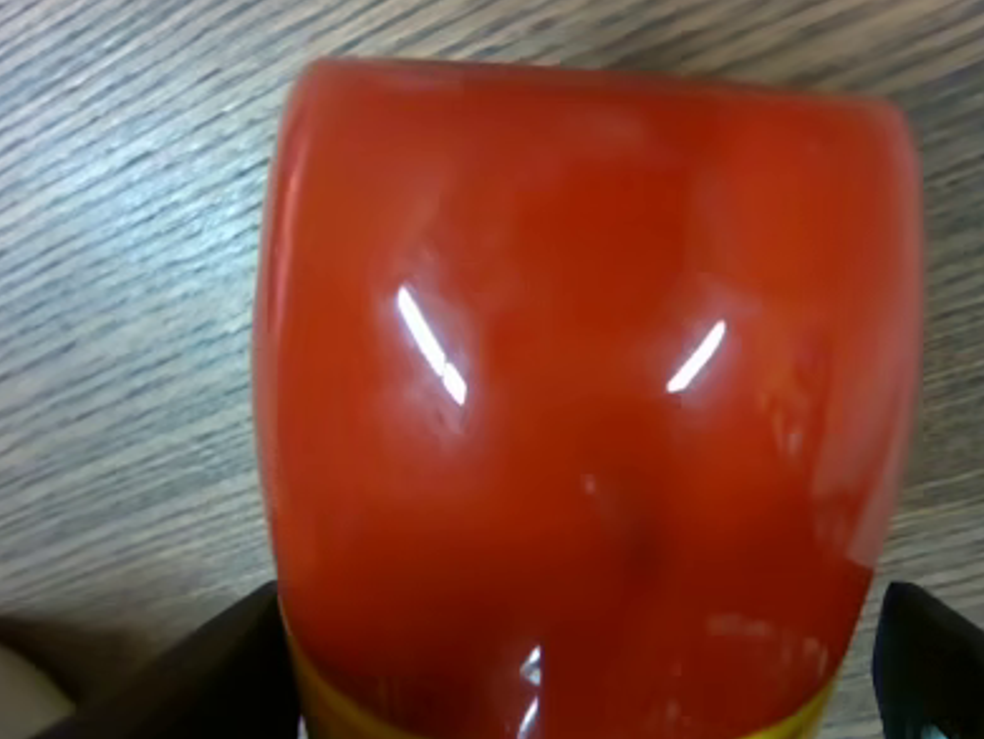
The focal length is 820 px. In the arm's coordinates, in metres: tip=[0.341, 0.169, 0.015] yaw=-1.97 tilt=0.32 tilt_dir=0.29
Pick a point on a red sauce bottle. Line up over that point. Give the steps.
Red sauce bottle: pixel (586, 336)
Going straight down, the gripper lands at: (591, 620)
Error right in the picture ≈ 0.005 m
Error up in the picture ≈ 0.038 m
Picture right, in the arm's axes = (cos(yaw), sin(yaw)) = (cos(-1.97), sin(-1.97)) = (-0.389, -0.921)
Picture up, in the arm's axes = (-sin(yaw), cos(yaw)) = (0.921, -0.389)
Move = error right × picture right + error up × picture up = 0.005 × (-0.389, -0.921) + 0.038 × (0.921, -0.389) = (0.033, -0.019) m
Target = tip + move = (0.341, 0.169) + (0.033, -0.019) = (0.374, 0.150) m
Distance to move = √(0.033² + (-0.019)²) = 0.038 m
Lined up before the move (within 0.02 m)? 0.038 ≥ 0.02, so no
